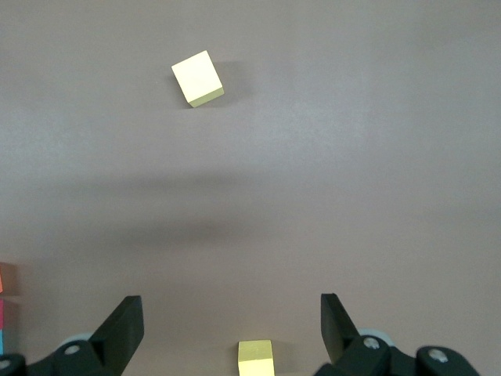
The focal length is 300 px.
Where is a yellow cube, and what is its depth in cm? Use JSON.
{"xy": [196, 74], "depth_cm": 46.9}
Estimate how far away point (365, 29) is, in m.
0.52
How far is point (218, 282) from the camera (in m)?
0.57
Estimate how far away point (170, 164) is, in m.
0.55
